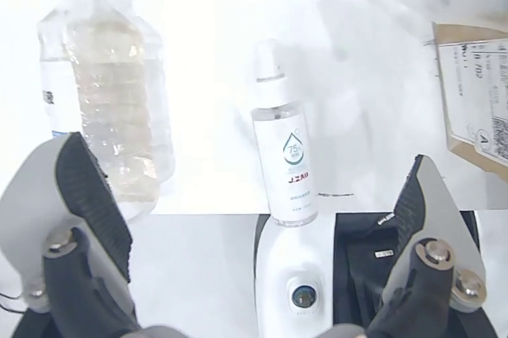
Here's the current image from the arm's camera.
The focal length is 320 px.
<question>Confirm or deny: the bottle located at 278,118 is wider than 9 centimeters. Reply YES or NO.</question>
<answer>NO</answer>
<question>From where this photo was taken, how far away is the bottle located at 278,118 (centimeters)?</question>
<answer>22.5 centimeters</answer>
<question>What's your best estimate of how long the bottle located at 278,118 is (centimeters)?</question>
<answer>14.0 centimeters</answer>
